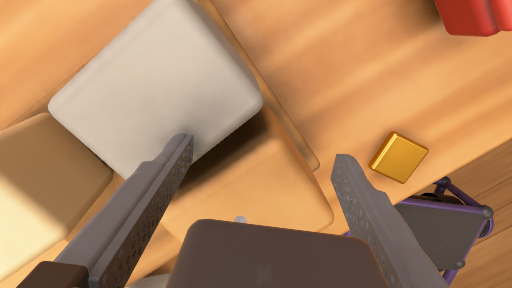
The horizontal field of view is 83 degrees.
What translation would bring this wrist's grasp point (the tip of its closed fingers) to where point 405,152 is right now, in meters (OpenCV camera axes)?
(0.154, 0.001, 0.140)

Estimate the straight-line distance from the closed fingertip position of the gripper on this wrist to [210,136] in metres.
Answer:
0.033

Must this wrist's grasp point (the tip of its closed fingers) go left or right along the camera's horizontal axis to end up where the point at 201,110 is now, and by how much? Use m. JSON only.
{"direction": "left", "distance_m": 0.035}

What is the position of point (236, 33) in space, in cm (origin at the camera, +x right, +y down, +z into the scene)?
(-1.8, -10.0, 26.4)

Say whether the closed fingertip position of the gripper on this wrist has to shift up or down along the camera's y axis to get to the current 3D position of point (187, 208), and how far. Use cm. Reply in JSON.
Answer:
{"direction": "down", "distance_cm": 3.4}

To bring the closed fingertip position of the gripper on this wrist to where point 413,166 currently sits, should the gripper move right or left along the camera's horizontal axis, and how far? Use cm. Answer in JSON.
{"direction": "right", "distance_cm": 16.6}

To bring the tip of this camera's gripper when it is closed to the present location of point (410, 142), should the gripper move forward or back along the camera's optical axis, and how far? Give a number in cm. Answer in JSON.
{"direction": "forward", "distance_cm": 13.6}

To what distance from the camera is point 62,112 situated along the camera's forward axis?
0.159 m

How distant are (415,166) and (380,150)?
44 mm

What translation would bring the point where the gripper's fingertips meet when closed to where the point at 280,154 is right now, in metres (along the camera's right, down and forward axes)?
(0.011, -0.001, 0.009)

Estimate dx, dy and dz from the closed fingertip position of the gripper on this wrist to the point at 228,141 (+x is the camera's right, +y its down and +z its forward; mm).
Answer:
(-25, -9, 55)

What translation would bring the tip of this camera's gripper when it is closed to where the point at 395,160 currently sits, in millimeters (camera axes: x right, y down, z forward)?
(144, 10, 142)

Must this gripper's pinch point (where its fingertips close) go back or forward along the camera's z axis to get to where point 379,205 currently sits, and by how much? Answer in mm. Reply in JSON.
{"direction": "back", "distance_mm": 50}

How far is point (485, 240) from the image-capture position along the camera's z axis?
144.5 cm

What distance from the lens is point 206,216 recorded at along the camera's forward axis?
0.190 m

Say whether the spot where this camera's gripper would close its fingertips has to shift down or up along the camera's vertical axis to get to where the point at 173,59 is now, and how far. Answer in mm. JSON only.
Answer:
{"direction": "up", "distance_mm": 52}

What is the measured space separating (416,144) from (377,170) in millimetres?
48

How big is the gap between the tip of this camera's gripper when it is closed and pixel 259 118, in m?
0.061

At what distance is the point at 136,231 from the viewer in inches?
3.65

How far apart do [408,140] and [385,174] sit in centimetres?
4.3
